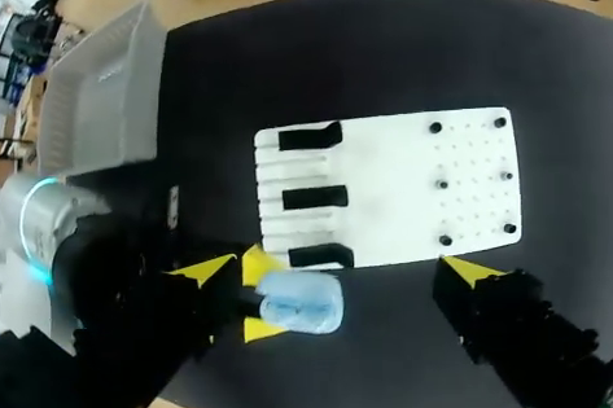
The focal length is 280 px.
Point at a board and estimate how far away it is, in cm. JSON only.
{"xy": [388, 153], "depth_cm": 28.7}
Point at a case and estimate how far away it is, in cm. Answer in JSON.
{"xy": [301, 306], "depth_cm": 13.8}
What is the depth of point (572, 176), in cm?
26.9
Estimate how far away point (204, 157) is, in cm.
31.0
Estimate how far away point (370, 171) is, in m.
0.287
